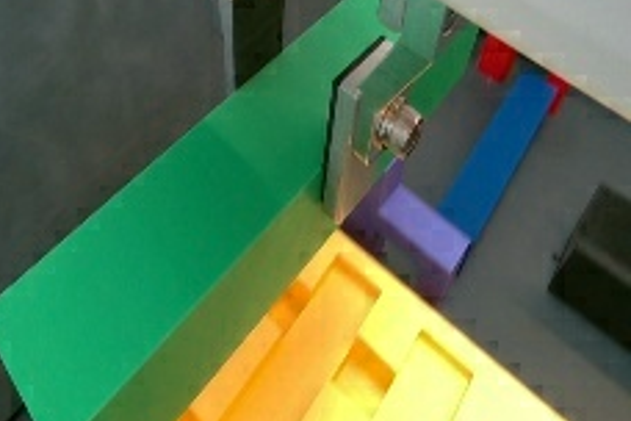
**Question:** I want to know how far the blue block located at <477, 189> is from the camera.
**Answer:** About 38.2 cm

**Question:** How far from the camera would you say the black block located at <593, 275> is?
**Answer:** About 33.9 cm

